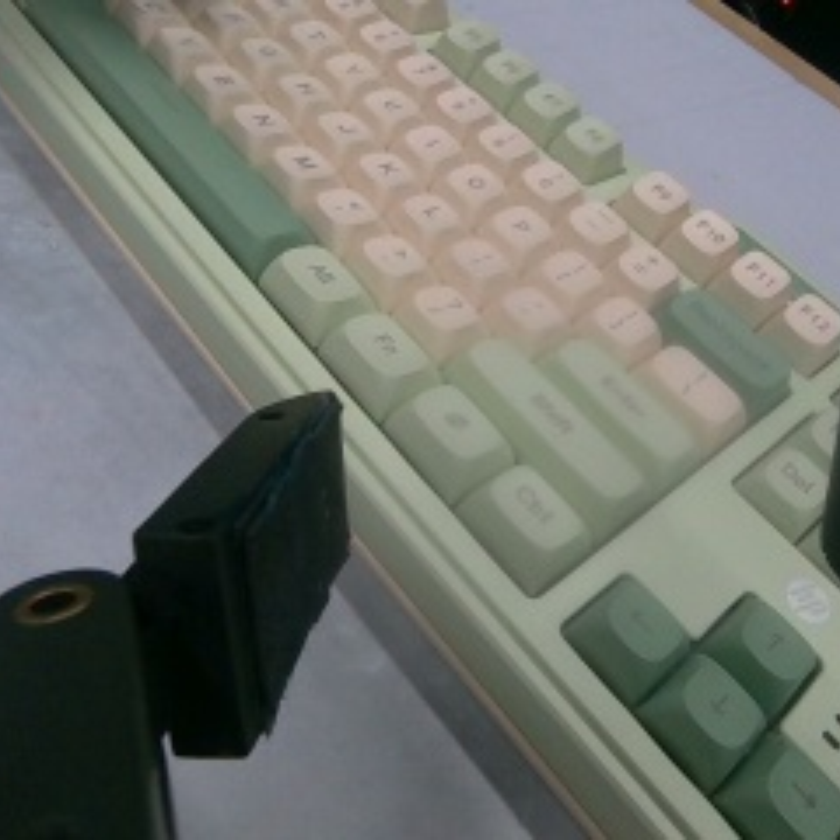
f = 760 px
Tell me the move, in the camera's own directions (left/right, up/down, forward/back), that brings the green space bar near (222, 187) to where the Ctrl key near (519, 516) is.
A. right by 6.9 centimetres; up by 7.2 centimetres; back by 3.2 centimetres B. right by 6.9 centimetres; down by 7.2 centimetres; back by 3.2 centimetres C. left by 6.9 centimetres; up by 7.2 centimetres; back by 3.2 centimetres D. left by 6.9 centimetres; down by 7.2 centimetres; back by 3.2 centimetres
B.
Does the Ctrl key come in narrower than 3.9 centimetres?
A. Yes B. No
A.
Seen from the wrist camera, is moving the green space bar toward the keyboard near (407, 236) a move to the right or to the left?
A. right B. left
A.
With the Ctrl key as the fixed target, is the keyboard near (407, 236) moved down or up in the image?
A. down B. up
A.
